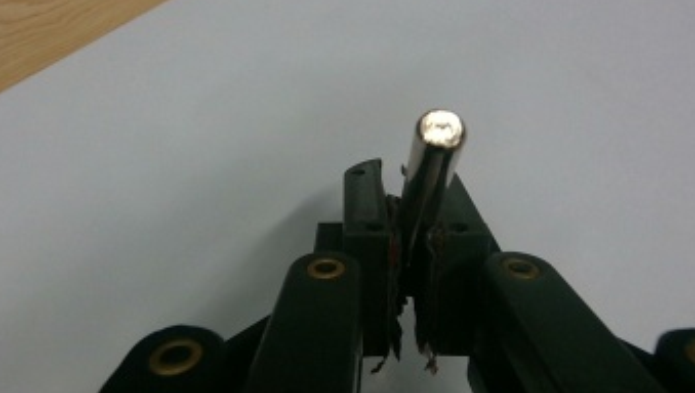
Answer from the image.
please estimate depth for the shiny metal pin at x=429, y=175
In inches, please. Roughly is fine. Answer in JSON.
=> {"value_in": 3}
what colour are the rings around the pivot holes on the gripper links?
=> Brass or gold
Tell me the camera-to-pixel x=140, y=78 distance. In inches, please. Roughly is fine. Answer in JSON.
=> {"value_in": 6}
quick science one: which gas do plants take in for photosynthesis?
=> Carbon dioxide
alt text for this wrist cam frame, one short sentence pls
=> A black robot gripper holds a shiny metal cylinder over a pale surface.
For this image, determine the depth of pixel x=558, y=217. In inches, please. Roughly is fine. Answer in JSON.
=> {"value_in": 5}
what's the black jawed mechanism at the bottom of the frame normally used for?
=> Gripping and holding objects
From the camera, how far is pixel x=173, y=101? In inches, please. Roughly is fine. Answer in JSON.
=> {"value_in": 6}
